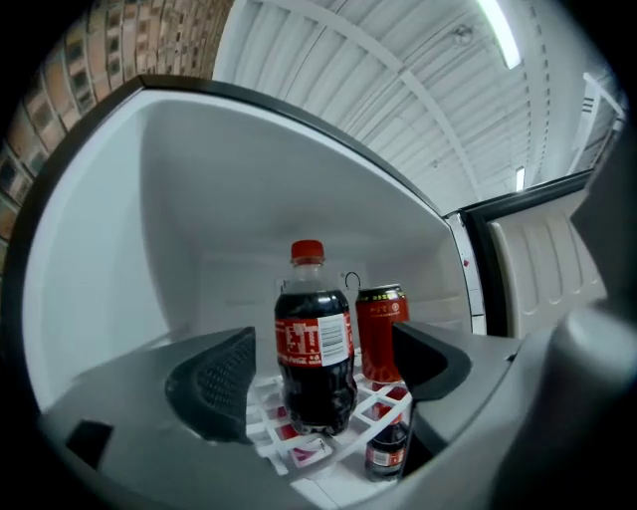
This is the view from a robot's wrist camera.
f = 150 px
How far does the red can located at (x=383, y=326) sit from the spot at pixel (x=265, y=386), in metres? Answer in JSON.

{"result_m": 0.186}

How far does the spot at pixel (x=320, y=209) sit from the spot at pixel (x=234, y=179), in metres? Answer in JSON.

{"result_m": 0.072}

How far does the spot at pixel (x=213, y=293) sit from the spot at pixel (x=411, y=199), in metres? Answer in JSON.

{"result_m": 0.262}

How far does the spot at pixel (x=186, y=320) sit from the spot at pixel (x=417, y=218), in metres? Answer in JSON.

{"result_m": 0.296}

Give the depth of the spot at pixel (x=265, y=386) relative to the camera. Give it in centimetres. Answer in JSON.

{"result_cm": 16.6}

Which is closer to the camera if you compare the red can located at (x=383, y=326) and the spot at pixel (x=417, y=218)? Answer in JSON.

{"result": "red can located at (x=383, y=326)"}

